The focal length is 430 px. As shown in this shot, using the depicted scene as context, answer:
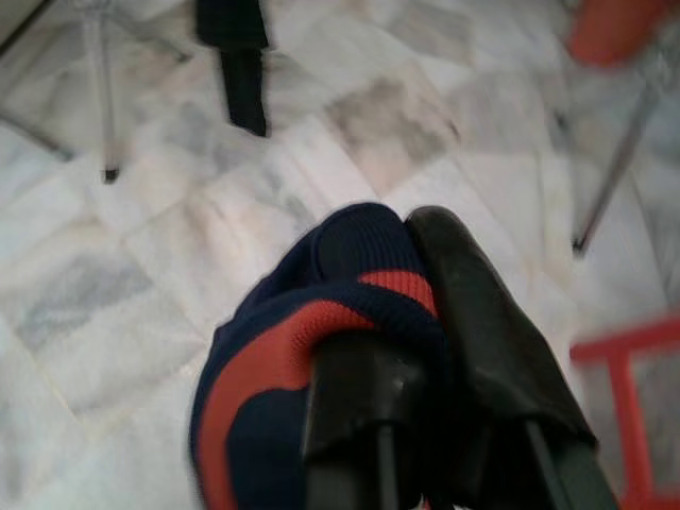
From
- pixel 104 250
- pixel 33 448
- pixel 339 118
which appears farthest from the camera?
pixel 339 118

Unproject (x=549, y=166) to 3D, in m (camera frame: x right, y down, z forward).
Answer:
(0.517, -0.208, 1.054)

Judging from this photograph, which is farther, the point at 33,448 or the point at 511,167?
the point at 511,167

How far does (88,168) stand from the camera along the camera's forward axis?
98.8cm

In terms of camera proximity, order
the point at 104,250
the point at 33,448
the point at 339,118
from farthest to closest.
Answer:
1. the point at 339,118
2. the point at 104,250
3. the point at 33,448

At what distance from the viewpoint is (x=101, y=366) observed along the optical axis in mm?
791

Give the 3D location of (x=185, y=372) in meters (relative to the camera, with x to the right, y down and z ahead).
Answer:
(-0.286, 0.226, 0.793)

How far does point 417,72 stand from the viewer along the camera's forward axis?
1.198 m

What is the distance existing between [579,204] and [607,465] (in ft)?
1.821

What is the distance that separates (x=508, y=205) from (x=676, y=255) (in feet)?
1.234

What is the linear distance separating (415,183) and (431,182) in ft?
0.127

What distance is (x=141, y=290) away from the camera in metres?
0.860

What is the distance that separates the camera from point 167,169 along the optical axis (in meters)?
0.995

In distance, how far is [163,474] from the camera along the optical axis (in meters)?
0.713

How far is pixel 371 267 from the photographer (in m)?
0.067

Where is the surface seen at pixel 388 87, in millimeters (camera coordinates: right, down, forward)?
(131, -443, 1164)

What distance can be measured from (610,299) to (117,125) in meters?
1.195

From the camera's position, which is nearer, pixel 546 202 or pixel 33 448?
pixel 33 448

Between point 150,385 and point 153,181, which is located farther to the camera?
point 153,181

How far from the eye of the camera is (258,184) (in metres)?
0.986

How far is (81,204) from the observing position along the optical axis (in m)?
0.942

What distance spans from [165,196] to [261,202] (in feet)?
0.715

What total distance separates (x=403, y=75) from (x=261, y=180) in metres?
0.520
